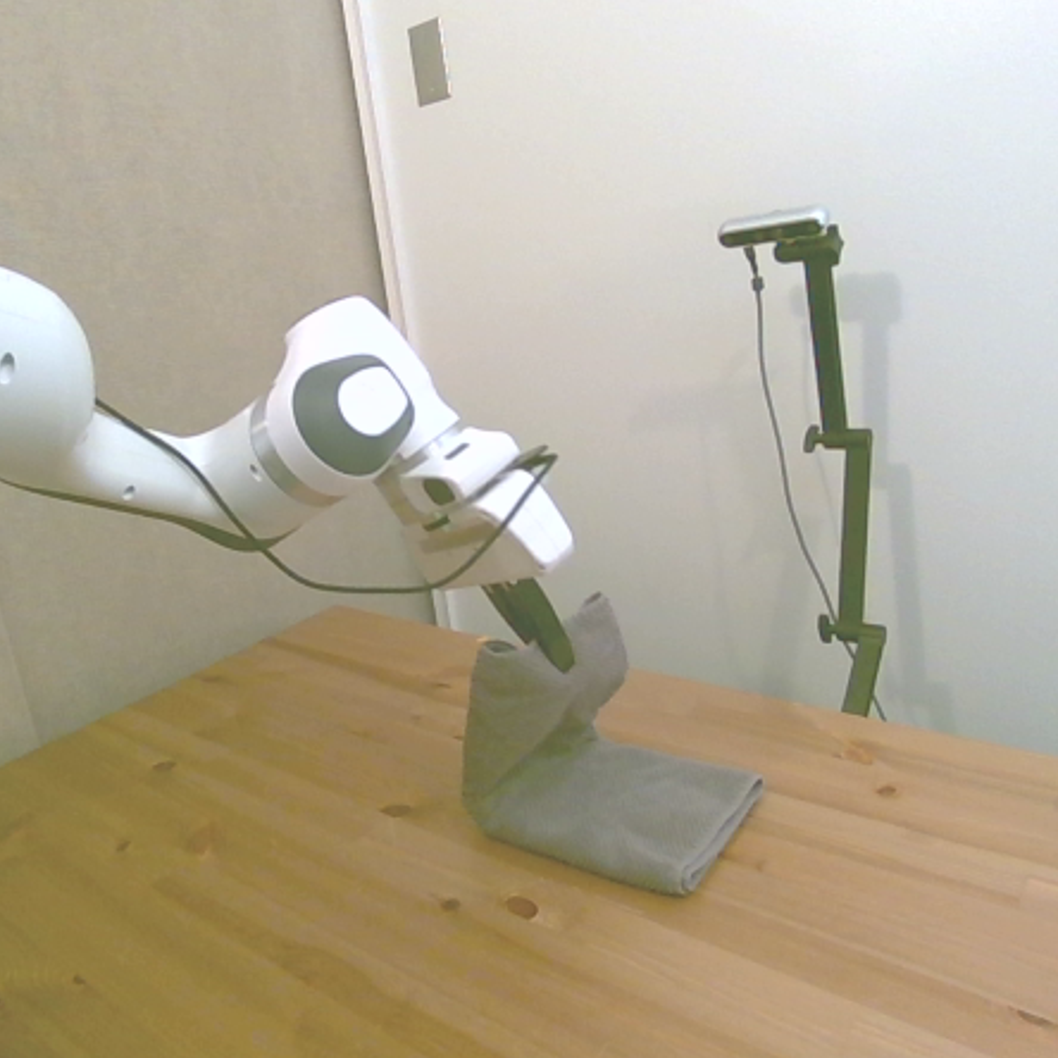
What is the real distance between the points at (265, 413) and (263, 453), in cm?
2.8
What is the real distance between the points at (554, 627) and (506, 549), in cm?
10.3
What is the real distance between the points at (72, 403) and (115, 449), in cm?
12.4
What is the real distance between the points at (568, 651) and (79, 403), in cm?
43.4
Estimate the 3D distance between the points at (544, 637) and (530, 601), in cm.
3.3
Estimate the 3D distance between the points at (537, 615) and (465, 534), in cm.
8.9
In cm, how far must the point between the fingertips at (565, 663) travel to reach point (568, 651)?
1.4
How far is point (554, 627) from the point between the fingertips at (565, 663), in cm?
3.8
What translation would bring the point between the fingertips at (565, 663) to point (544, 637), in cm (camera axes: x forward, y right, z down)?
-2.1, -1.9, -2.5
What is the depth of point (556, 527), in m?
0.686
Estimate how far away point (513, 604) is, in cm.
77.1
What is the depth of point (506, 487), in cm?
68.4
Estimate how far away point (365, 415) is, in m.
0.643
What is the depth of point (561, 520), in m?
0.689
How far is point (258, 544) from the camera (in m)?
0.716
